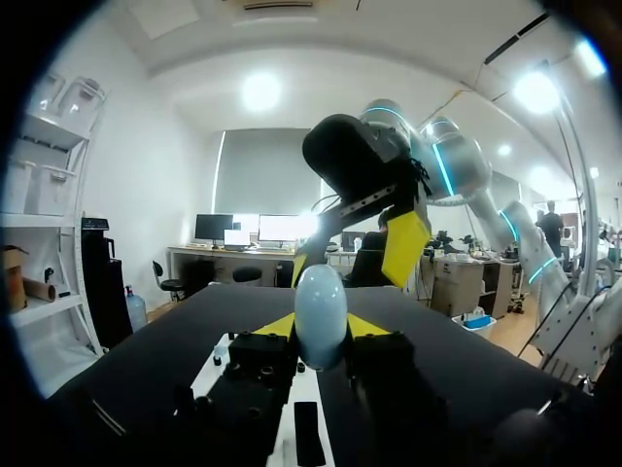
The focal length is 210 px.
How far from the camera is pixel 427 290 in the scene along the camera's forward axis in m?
1.86

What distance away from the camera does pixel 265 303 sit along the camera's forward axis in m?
0.53

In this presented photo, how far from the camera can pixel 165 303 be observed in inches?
70.60

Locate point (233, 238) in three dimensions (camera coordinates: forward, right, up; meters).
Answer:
(2.191, -0.987, -0.009)

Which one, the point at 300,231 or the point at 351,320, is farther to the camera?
the point at 300,231

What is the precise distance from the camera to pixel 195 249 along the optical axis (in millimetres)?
1935

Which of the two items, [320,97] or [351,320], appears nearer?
[351,320]

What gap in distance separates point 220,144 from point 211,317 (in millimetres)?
2958

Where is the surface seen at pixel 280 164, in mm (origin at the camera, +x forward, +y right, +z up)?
(2631, -544, 996)

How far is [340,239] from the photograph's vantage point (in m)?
2.38

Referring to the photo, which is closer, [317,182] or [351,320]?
[351,320]

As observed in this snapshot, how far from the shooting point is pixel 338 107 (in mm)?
2131

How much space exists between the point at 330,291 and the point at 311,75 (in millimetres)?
2207

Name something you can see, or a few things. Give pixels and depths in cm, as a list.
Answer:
- case [321, 313]: 8.6 cm

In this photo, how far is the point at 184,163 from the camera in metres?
2.09

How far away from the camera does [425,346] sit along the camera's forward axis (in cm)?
29.0

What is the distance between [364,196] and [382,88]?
7.332 feet

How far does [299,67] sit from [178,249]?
228.6 centimetres
